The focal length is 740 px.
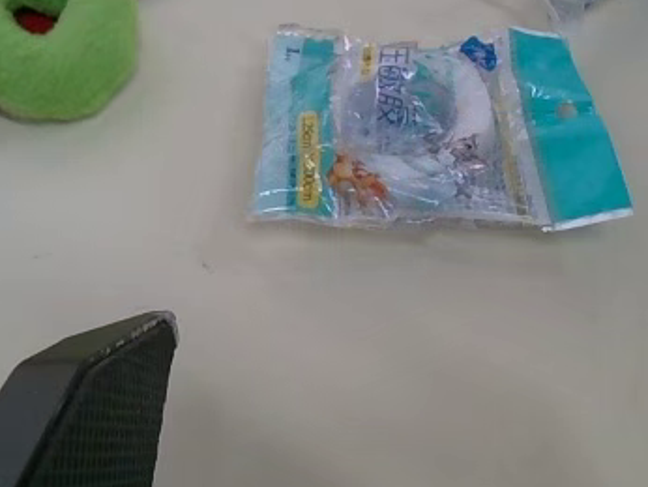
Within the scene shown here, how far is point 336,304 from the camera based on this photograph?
0.569ft

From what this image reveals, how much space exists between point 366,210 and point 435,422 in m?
0.057

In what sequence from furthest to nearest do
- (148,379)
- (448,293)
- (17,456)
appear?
1. (448,293)
2. (148,379)
3. (17,456)

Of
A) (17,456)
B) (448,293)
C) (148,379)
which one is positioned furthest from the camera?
(448,293)

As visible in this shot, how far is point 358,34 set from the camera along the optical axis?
0.231m

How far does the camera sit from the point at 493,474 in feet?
0.460

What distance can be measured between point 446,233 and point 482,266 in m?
0.013

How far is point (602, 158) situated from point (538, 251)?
2.9 cm

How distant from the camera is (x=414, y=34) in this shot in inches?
9.10

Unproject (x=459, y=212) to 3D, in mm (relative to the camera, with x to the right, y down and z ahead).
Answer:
(34, -8, 183)

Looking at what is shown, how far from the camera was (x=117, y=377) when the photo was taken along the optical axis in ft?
0.266

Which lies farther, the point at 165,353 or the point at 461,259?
the point at 461,259

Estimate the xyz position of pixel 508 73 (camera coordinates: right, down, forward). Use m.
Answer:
(0.052, -0.047, 0.204)

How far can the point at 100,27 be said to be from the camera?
0.215m

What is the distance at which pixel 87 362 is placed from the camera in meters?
0.077

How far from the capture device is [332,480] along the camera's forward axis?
0.459 ft

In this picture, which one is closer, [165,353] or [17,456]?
[17,456]

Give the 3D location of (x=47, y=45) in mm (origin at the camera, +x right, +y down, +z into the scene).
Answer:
(-77, -55, 208)

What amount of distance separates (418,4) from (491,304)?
0.373ft

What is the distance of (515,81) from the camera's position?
0.202 meters

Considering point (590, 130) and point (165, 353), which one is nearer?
point (165, 353)
